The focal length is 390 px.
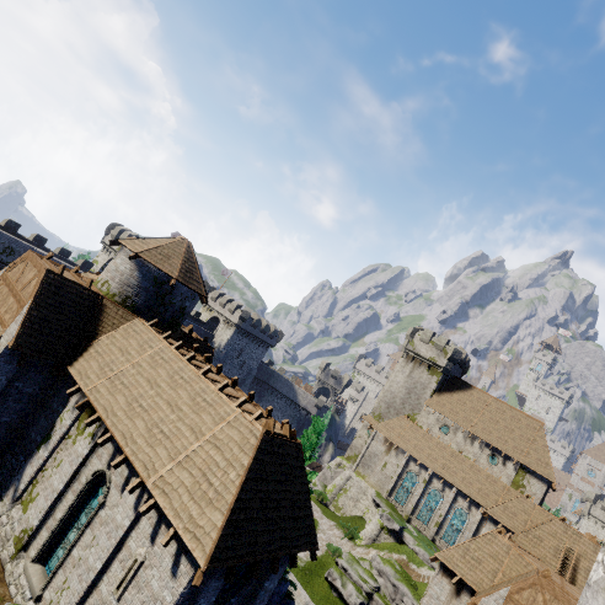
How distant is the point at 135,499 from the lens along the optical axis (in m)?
14.4

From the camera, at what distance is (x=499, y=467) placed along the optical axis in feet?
148

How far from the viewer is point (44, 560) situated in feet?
52.4

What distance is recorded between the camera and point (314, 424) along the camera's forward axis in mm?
21532

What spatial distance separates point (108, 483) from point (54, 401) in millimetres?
6193

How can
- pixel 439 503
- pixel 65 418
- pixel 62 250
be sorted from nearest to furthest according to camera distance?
pixel 65 418 < pixel 439 503 < pixel 62 250

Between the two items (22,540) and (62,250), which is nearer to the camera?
(22,540)

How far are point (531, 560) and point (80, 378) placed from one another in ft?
97.4

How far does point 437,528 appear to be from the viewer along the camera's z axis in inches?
1696

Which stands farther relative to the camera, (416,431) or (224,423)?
(416,431)

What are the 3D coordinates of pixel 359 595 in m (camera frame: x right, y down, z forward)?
(4.36, 21.67, 31.13)

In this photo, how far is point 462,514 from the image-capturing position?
42.8 m

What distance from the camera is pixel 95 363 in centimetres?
1896

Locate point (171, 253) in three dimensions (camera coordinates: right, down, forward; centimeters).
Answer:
(-752, -290, 2290)

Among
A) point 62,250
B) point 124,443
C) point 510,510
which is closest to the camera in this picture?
point 124,443

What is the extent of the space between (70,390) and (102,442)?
12.0 ft

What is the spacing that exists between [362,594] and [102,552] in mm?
24359

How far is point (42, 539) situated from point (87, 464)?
2879 millimetres

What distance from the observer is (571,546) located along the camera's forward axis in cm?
2944

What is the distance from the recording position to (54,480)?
55.0 ft

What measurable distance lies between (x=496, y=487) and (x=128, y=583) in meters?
41.0

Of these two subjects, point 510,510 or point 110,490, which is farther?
point 510,510

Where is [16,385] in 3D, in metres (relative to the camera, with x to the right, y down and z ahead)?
(-12.75, 3.61, 18.52)
